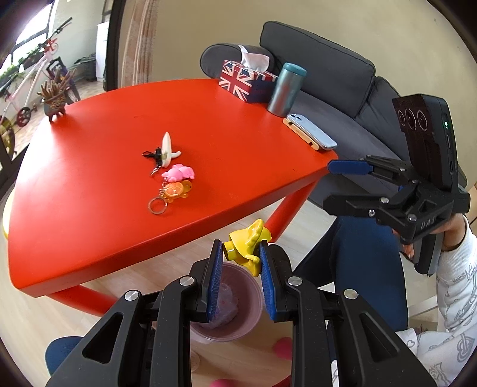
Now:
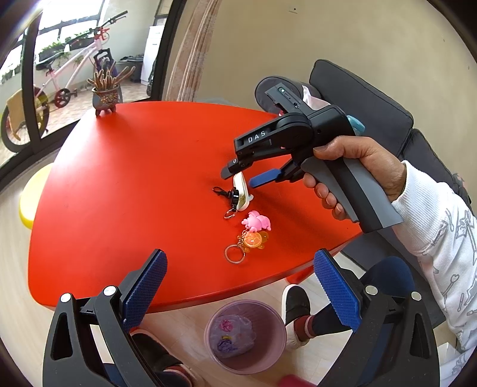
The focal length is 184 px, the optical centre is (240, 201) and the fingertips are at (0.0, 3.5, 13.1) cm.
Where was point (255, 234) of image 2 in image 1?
[176, 184]
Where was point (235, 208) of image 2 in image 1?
[160, 165]
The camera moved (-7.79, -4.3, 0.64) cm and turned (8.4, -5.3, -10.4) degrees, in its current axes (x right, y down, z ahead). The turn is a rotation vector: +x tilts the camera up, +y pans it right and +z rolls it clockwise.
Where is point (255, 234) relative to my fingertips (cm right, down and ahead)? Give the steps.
Same point in image 1: (176, 184)
Lens distortion: small
With the camera's turn undone = (176, 184) rotated by (-8.4, 5.3, 10.4) degrees = (196, 202)
Disparity in x = 196 - 255 = -59 px
Pixels from centre = 196 - 240 = -44 px
Depth = (focal length * move right - pixels from centre * move ahead) / disparity = (184 * (-7.79) - (-44) * 0.64) / (-59) = (-1433.36 - (-28.16)) / (-59) = -1405.2 / (-59) = 23.8 cm
Right of the camera = (x - centre x) * depth / focal length = (255 - 240) * 23.8 / 184 = 1.9 cm
Down from the camera = (y - centre y) * depth / focal length = (234 - 201) * 23.8 / 184 = 4.3 cm
From the fingertips = (right, down, depth) - fingertips = (1.9, 4.3, 23.8) - (0.0, 3.5, 13.1) = (1.9, 0.8, 10.7) cm
Between the fingers? no
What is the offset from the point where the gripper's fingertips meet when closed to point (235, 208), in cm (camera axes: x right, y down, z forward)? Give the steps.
Same point in image 1: (160, 165)
Lens distortion: too large to triangulate
Depth by eye ≈ 25.5 cm
Right of the camera = (x - centre x) * depth / focal length = (235 - 240) * 25.5 / 184 = -0.7 cm
Down from the camera = (y - centre y) * depth / focal length = (208 - 201) * 25.5 / 184 = 1.0 cm
From the fingertips = (right, down, depth) - fingertips = (-0.7, 1.0, 25.5) - (0.0, 3.5, 13.1) = (-0.7, -2.5, 12.4) cm
Between the fingers? no
